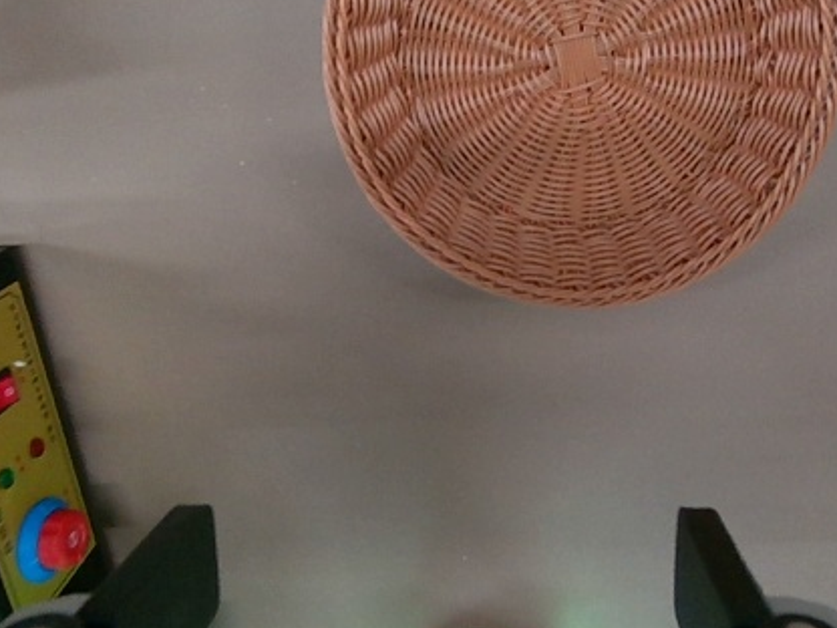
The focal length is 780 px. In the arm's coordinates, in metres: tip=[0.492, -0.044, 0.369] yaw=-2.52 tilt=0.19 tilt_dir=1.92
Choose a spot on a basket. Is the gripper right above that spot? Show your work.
Basket: at (588, 37)
Spot straight below the gripper: (515, 160)
Error right in the image ≈ 0.046 m
Error up in the image ≈ 0.076 m
Image right, in the arm's axes = (cos(yaw), sin(yaw)) = (cos(-2.52), sin(-2.52)) = (-0.813, -0.582)
Image up, in the arm's axes = (-sin(yaw), cos(yaw)) = (0.582, -0.813)
Move = error right * image right + error up * image up = 0.046 * (-0.813, -0.582) + 0.076 * (0.582, -0.813) = (0.007, -0.089) m
Goal = tip + move = (0.492, -0.044) + (0.007, -0.089) = (0.499, -0.133) m
Length of the move = sqrt(0.007^2 + (-0.089)^2) = 0.089 m
Lined up (within 0.02 m)? 0.089 >= 0.02, so no
